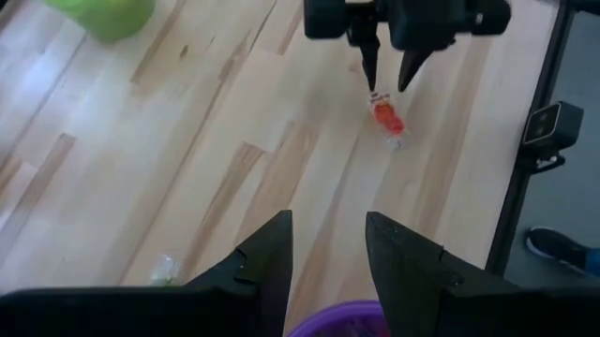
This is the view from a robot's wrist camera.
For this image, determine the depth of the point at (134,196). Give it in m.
Somewhere near 0.364 meters.

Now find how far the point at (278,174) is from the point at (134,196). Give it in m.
Around 0.176 meters, point to point.

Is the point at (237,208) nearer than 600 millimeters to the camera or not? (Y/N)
Y

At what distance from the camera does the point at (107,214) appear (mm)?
Approximately 360 millimeters.

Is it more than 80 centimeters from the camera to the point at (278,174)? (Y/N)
N

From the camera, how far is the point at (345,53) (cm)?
Close to 40.0 centimeters.

